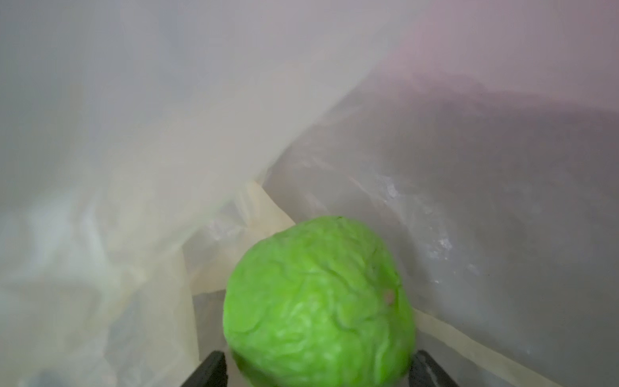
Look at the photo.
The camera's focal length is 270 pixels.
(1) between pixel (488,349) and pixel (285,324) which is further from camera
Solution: That would be pixel (488,349).
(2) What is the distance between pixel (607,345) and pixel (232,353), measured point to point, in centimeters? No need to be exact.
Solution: Looks like 15 cm.
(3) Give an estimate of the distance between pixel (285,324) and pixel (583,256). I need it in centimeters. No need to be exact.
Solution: It comes to 14 cm.
